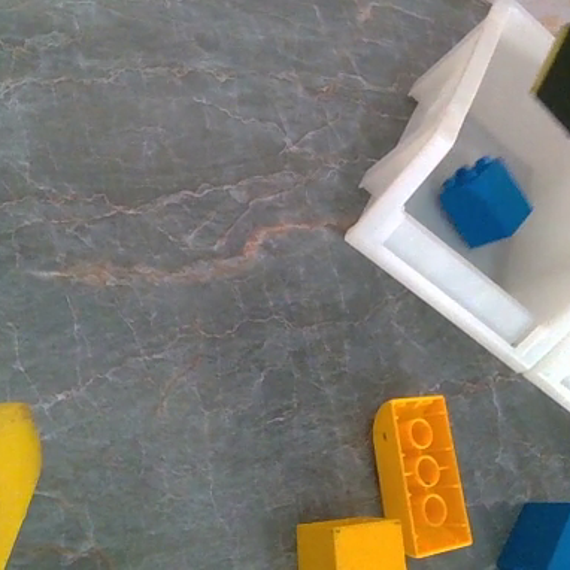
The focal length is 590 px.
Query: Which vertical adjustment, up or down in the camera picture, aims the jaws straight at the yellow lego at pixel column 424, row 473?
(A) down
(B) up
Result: (A) down
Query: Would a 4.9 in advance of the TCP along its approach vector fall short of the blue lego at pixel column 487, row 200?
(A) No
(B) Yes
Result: (B) Yes
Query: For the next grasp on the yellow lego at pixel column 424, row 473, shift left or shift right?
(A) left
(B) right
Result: (B) right
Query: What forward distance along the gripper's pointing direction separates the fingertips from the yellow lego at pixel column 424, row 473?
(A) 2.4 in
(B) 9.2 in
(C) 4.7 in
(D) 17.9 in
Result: (C) 4.7 in
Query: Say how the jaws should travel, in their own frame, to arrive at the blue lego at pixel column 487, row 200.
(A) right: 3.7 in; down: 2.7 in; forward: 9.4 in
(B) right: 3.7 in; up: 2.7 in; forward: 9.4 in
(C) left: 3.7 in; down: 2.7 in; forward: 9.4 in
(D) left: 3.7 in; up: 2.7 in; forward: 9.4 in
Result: (A) right: 3.7 in; down: 2.7 in; forward: 9.4 in
